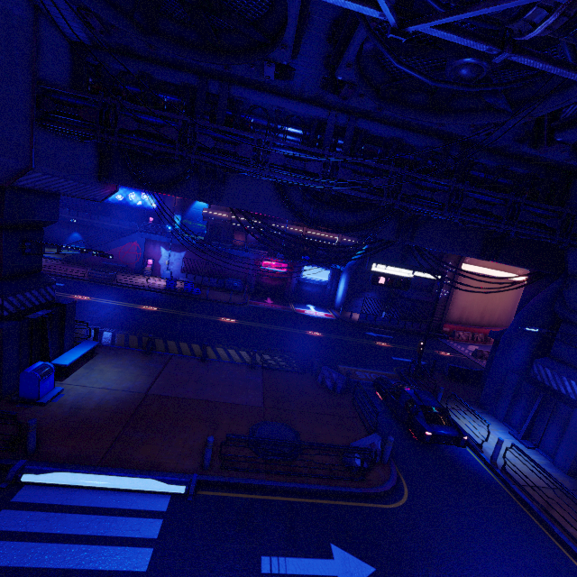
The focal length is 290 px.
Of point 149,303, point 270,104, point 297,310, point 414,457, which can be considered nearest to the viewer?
point 270,104

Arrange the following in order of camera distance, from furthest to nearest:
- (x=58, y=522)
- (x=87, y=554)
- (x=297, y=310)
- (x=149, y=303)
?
(x=297, y=310), (x=149, y=303), (x=58, y=522), (x=87, y=554)

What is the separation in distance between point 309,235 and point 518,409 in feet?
96.9

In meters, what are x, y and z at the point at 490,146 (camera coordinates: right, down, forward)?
(8.29, -5.82, 11.82)

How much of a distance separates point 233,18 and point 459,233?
14.1 meters

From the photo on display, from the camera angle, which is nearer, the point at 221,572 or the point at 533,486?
the point at 221,572

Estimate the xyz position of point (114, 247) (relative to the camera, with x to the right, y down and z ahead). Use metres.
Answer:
(-19.55, -4.62, 32.50)

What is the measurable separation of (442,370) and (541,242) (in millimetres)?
11144

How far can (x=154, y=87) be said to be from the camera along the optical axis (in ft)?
38.6

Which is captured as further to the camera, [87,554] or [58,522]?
[58,522]

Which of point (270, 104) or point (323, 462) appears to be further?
point (270, 104)

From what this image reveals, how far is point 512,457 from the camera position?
41.9 feet

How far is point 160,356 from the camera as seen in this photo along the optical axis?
1545 cm

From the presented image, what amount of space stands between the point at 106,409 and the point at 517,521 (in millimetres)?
14856

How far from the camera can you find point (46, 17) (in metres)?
8.90

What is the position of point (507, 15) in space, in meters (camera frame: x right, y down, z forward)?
(2.17, -2.70, 2.86)

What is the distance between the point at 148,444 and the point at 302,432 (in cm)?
567

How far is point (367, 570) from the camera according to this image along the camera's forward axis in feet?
23.9

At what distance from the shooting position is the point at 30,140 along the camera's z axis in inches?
359

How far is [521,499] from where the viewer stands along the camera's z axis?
10.6 meters

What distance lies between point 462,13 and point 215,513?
1087 cm

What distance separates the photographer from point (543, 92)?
664cm

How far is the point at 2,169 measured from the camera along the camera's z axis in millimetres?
8953
